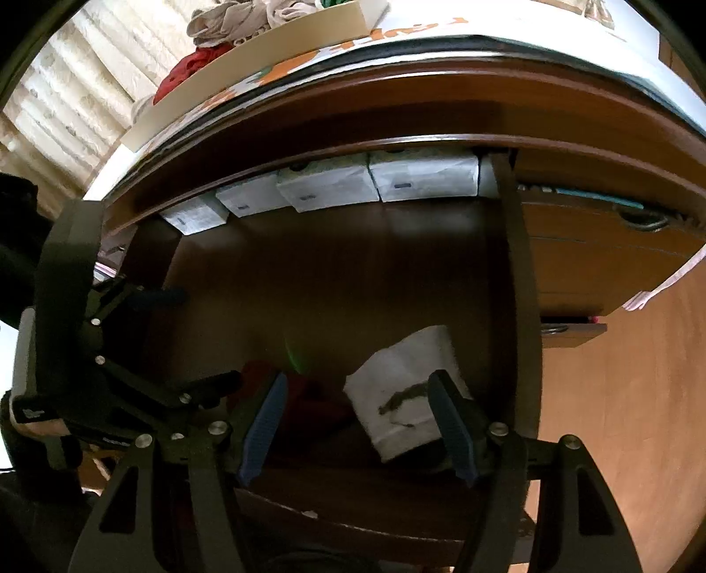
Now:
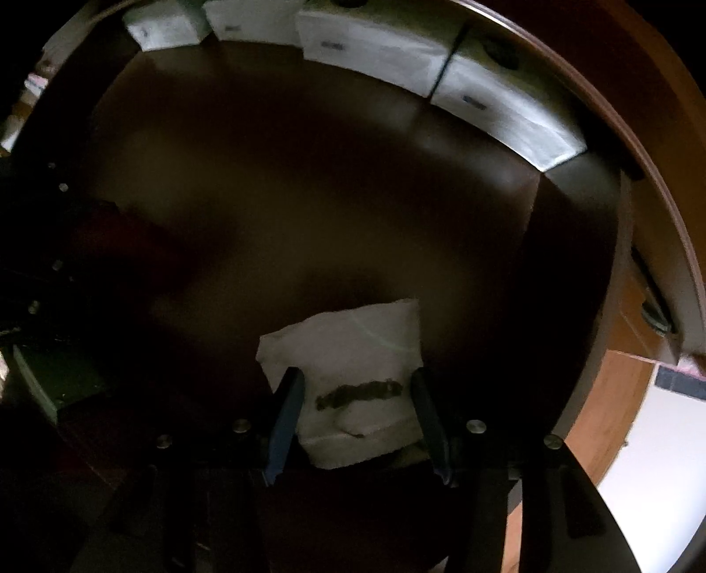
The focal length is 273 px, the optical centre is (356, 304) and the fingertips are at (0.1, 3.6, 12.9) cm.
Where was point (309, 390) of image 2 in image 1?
[374, 402]
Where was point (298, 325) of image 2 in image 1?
[366, 362]
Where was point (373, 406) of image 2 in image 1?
[418, 402]
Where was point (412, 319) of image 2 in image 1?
[443, 337]
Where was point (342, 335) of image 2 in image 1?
[393, 358]
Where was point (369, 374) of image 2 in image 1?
[412, 380]
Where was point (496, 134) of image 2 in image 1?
[431, 194]
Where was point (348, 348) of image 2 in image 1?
[397, 366]
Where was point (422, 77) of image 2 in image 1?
[367, 189]
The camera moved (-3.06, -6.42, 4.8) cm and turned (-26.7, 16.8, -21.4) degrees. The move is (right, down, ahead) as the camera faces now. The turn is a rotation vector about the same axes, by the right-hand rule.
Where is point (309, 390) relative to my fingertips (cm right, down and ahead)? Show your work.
Same point in image 1: (374, 402)
Lens distortion: small
Without the rotation = (374, 402) rotated by (26.7, -16.8, 21.4) degrees = (281, 258)
Shift in y = 258 - 390 = -132 px
Pixels from centre = 258 - 304 = -46 px
Depth = (focal length * move down - pixels from centre * move ahead) / shift = (273 * (-6.42) - (-46) * 4.8) / (-132) = (-1752.66 - (-220.8)) / (-132) = -1531.86 / (-132) = 11.6 cm
Right of the camera: about -2.1 cm
Down from the camera: about 3.8 cm
Offset = (right, down, depth) - fingertips = (-2.1, 3.8, 11.6) - (0.1, 3.6, 12.9) = (-2.2, 0.2, -1.3) cm
Would closing now pinch that exact spot? maybe
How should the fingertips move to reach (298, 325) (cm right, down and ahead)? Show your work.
Same point in image 1: (366, 362)
Lens distortion: small
Without the rotation = (366, 362) rotated by (26.7, -16.8, 21.4) degrees = (286, 218)
Shift in y = 218 - 325 = -107 px
Pixels from centre = 218 - 304 = -86 px
Depth = (focal length * move down - pixels from centre * move ahead) / shift = (273 * (-6.42) - (-86) * 4.8) / (-107) = (-1752.66 - (-412.8)) / (-107) = -1339.86 / (-107) = 12.5 cm
Right of the camera = (x - centre x) * depth / focal length = (298 - 356) * 12.5 / 273 = -2.7 cm
Down from the camera = (y - centre y) * depth / focal length = (325 - 304) * 12.5 / 273 = 1.0 cm
Offset = (right, down, depth) - fingertips = (-2.7, 1.0, 12.5) - (0.1, 3.6, 12.9) = (-2.8, -2.6, -0.4) cm
Would closing now pinch that exact spot? no
